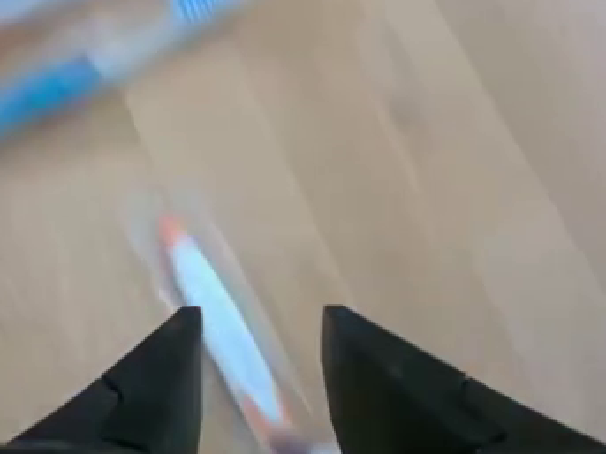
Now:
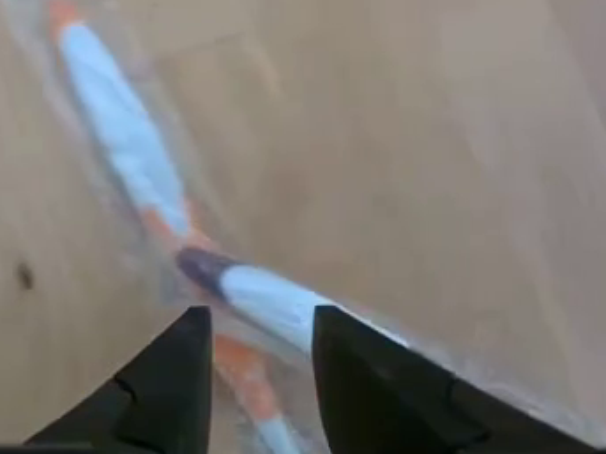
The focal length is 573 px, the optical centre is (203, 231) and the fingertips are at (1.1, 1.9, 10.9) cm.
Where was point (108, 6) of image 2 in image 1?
[205, 220]
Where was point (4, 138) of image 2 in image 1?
[120, 328]
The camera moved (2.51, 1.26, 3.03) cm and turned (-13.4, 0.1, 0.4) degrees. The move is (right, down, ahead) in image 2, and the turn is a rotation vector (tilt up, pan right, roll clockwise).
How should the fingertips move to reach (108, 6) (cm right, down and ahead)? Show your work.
Match in image 1: (205, 220)
Lens distortion: small
Without the rotation = (205, 220) rotated by (13.4, -0.1, -0.4) degrees = (203, 83)
Parallax in x = 203 - 108 = 95 px
Pixels from centre = 203 - 203 = 0 px
Depth = (focal length * move right - pixels from centre * move ahead) / parallax = (573 * 2.51 - 0 * 3.03) / 95 = (1438.23 - 0) / 95 = 1438.23 / 95 = 15.1 cm
Right of the camera = (x - centre x) * depth / focal length = (108 - 203) * 15.1 / 573 = -2.5 cm
Down from the camera = (y - centre y) * depth / focal length = (6 - 231) * 15.1 / 573 = -5.9 cm
From the fingertips = (right, down, depth) - fingertips = (-2.5, -5.9, 15.1) - (1.1, 1.9, 10.9) = (-3.6, -7.8, 4.2) cm
Between the fingers? no
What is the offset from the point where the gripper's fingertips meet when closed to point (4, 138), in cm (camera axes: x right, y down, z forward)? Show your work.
Match in image 1: (120, 328)
Lens distortion: small
Without the rotation = (120, 328) rotated by (13.4, -0.1, -0.4) degrees = (120, 194)
Parallax in x = 120 - 4 = 116 px
Pixels from centre = 120 - 203 = -83 px
Depth = (focal length * move right - pixels from centre * move ahead) / parallax = (573 * 2.51 - (-83) * 3.03) / 116 = (1438.23 - (-251.49)) / 116 = 1689.72 / 116 = 14.6 cm
Right of the camera = (x - centre x) * depth / focal length = (4 - 203) * 14.6 / 573 = -5.1 cm
Down from the camera = (y - centre y) * depth / focal length = (138 - 231) * 14.6 / 573 = -2.4 cm
From the fingertips = (right, down, depth) - fingertips = (-5.1, -2.4, 14.6) - (1.1, 1.9, 10.9) = (-6.2, -4.3, 3.7) cm
Between the fingers? no
